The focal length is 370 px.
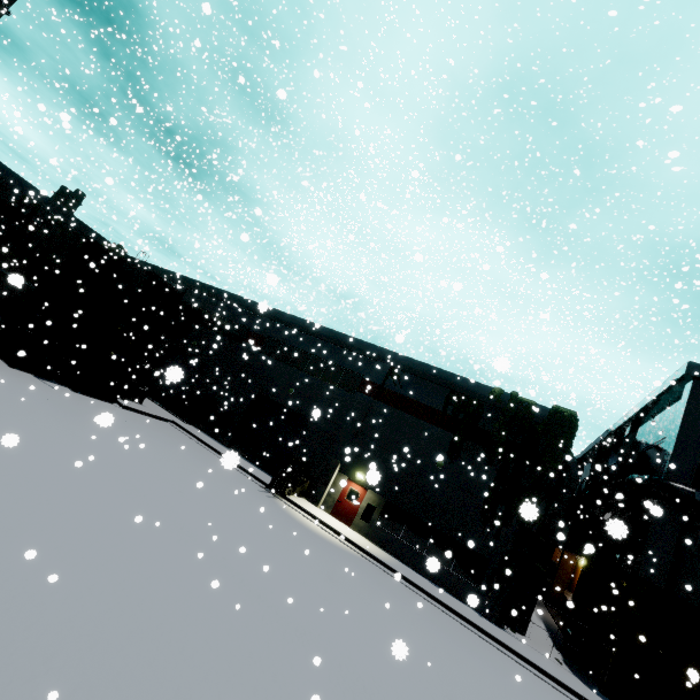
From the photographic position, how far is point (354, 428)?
920 inches

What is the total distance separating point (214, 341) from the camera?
30981mm

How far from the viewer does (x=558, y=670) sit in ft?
49.1

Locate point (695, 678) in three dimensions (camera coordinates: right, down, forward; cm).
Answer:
(651, 620, 671)

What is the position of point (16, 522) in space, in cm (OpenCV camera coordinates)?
(-661, 344, 736)

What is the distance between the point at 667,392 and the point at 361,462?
709 inches

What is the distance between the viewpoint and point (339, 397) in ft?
81.6

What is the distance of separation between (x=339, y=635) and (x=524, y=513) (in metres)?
9.28

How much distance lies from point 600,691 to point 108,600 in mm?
19700

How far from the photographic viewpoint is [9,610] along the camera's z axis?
5.36 m

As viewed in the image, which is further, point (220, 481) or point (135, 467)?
point (220, 481)

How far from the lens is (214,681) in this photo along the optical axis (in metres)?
5.96

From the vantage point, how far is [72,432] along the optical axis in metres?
14.0

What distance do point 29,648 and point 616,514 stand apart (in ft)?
97.9

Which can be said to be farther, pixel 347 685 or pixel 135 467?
pixel 135 467

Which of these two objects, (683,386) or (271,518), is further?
(683,386)

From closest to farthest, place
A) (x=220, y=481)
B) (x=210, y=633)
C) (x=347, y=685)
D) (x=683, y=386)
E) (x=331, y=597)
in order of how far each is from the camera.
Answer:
(x=210, y=633) < (x=347, y=685) < (x=331, y=597) < (x=220, y=481) < (x=683, y=386)

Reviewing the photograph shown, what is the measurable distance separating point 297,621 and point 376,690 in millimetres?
2302

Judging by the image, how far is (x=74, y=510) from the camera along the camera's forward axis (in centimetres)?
880

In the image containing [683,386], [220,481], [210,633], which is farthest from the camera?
[683,386]

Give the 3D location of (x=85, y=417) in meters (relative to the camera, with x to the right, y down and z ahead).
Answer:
(-11.89, 3.09, 16.71)

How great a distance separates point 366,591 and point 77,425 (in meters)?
13.1

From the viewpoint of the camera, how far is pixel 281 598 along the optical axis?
973 centimetres
